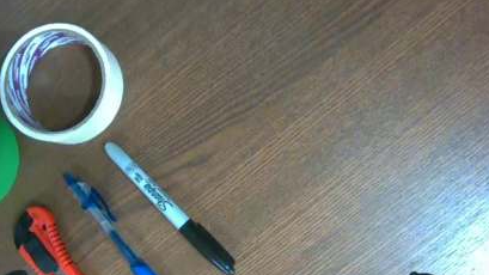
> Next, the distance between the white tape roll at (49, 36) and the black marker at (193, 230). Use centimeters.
~18.7 centimeters
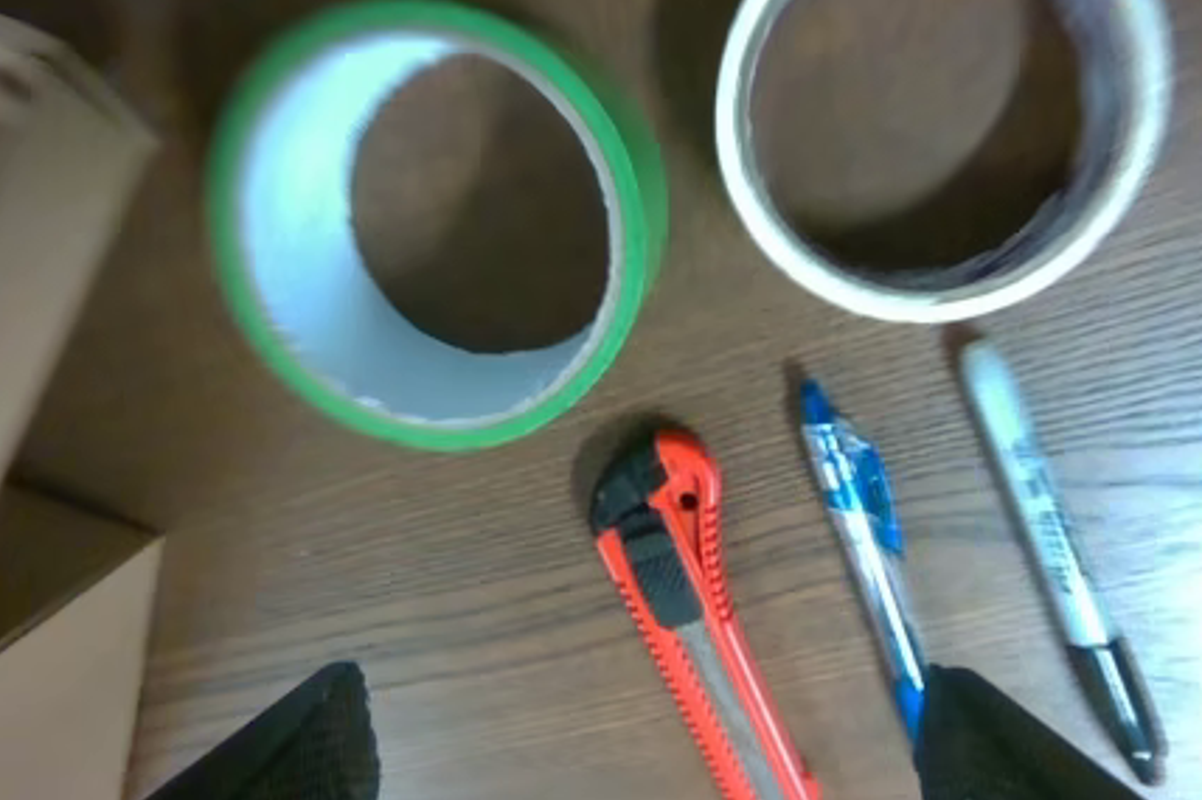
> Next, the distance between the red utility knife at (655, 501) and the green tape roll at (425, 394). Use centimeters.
~6.7 centimeters
